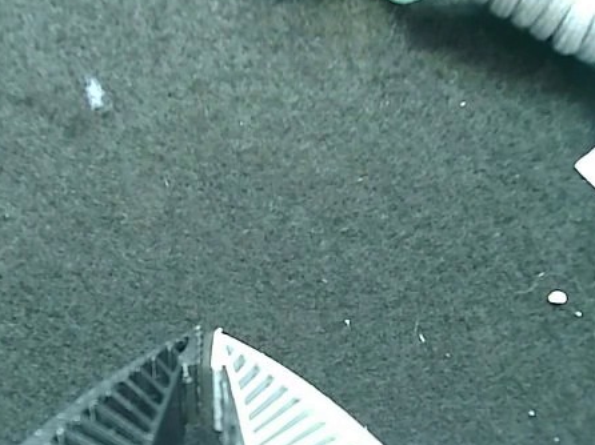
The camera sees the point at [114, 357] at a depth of 18 centimetres.
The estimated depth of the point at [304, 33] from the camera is 19 centimetres.
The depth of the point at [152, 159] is 18 centimetres.
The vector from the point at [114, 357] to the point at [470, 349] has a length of 11 centimetres.
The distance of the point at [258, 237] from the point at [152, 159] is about 4 centimetres.
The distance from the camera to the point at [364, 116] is 19 centimetres.
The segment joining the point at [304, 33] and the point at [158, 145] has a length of 6 centimetres.
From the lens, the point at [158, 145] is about 18 centimetres away.
